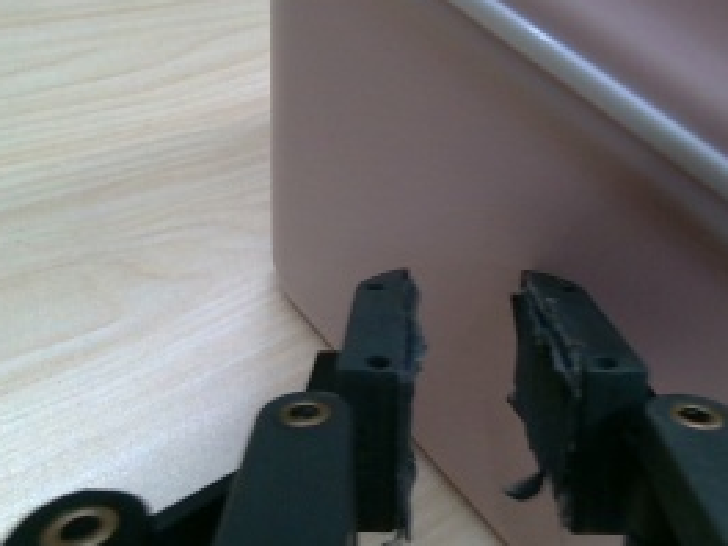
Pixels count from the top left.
Measured in 3D, the distance from the spot at 153,31 to the spot at 500,315 is 253 mm.
Comparing the spot at 139,351 with the spot at 70,122, the nearer to the camera is the spot at 139,351.
Seen from the camera, the spot at 216,221 lies at a depth of 224 mm.
The spot at 500,315 is at a depth of 112 mm.
Of the spot at 158,39 and the spot at 56,150, the one nearer the lens is the spot at 56,150.
The spot at 153,31 lies at roughly 295 mm from the camera.
Straight-line distance, the spot at 139,351 to the spot at 56,150: 98 mm.
